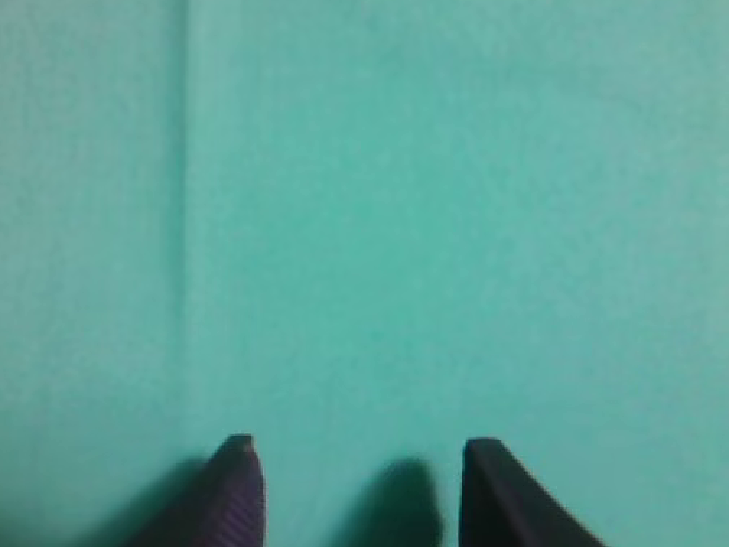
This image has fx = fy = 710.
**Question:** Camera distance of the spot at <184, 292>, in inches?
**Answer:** 5.5

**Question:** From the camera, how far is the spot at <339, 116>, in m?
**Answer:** 0.142

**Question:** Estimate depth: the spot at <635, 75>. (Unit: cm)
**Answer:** 14.1

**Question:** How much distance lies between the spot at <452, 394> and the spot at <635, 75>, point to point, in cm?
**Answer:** 7.3

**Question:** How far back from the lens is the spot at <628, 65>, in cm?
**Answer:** 14.2

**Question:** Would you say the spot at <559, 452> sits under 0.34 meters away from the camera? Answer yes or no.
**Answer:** yes

